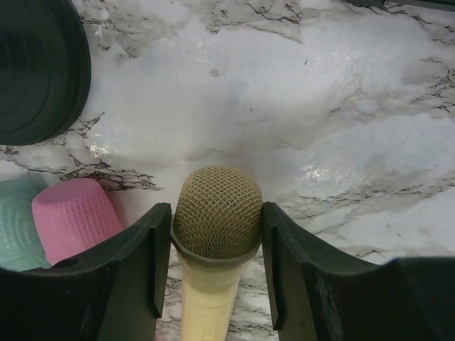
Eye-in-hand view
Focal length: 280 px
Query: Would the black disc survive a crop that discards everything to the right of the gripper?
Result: yes
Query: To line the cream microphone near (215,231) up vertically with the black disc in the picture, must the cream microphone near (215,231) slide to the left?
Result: yes
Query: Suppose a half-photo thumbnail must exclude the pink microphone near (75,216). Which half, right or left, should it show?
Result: right
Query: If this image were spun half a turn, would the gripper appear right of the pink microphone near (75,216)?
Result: no
